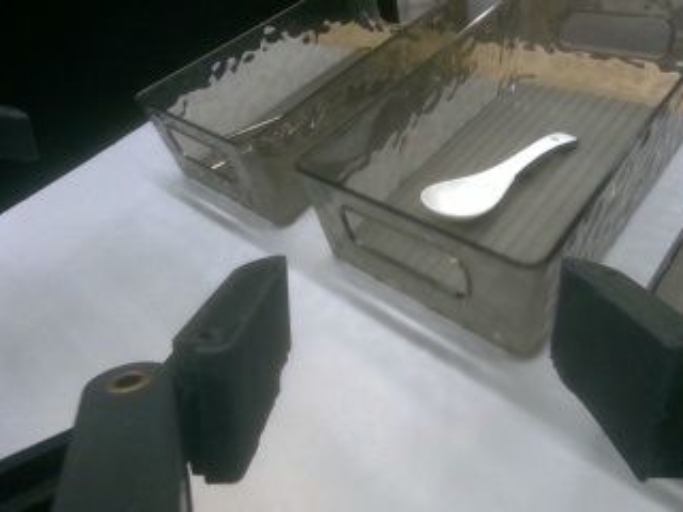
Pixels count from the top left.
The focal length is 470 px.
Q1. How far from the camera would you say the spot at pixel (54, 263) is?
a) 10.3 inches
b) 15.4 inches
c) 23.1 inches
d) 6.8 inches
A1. b) 15.4 inches

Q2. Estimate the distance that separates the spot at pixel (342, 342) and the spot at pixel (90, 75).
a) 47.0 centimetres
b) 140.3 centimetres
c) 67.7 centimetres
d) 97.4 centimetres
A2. a) 47.0 centimetres

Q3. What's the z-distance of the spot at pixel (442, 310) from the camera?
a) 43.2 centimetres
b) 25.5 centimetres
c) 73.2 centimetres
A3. b) 25.5 centimetres

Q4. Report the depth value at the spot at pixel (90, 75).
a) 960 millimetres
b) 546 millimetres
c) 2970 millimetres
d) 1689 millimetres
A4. b) 546 millimetres

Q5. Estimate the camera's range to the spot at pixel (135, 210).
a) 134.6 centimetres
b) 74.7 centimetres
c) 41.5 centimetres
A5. c) 41.5 centimetres

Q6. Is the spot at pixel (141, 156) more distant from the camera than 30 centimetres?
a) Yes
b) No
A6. a) Yes

